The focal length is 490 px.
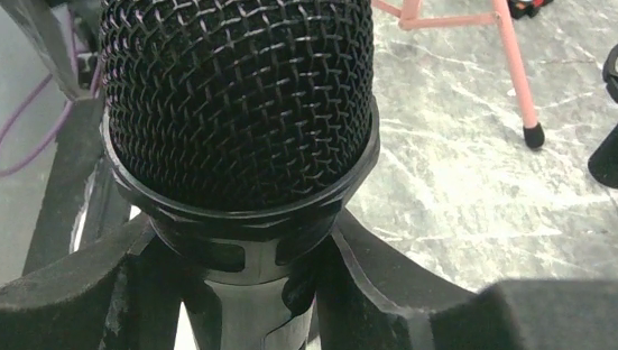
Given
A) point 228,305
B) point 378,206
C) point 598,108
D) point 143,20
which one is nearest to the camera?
point 143,20

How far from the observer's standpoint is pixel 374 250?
0.097m

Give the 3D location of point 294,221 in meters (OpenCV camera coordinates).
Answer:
(-0.003, 0.008, 0.085)

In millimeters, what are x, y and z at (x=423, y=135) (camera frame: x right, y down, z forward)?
(130, -47, 572)

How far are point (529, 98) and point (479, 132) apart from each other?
6.7 cm

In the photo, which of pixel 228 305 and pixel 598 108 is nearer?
pixel 228 305

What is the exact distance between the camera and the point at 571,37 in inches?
25.21

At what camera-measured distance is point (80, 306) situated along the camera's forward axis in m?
0.063

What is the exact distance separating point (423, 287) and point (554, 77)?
61.5 centimetres

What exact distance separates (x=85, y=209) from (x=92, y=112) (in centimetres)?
13.9

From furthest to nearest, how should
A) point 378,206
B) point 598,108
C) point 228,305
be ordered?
1. point 598,108
2. point 378,206
3. point 228,305

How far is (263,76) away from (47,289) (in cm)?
4.5

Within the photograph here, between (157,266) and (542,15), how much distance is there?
27.54 inches

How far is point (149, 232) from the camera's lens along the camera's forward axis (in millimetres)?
103

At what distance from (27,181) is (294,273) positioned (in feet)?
1.816

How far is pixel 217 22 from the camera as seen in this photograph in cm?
6.4

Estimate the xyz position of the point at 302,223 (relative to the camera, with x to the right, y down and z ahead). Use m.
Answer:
(-0.001, 0.008, 0.086)

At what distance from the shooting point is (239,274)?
98 mm

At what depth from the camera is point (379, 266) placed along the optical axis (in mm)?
88

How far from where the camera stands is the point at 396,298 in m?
0.072

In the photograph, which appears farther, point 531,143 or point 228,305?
point 531,143

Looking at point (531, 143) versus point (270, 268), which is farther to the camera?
point (531, 143)

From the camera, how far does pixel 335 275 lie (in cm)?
9.5
